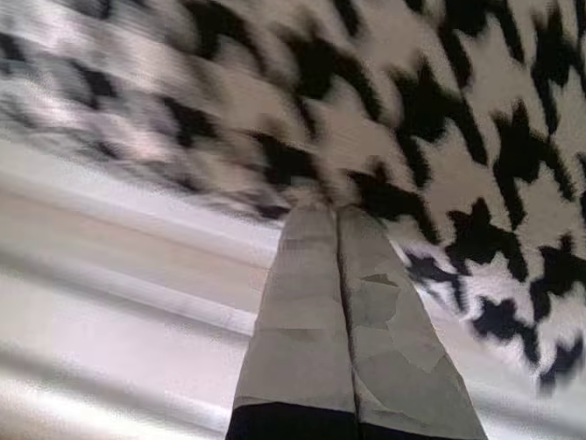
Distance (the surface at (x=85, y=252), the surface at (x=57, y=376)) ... 2 inches
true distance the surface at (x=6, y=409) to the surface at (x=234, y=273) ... 5 inches
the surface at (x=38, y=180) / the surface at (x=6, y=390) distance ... 4 inches
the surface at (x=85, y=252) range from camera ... 10 inches
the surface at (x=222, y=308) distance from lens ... 9 inches
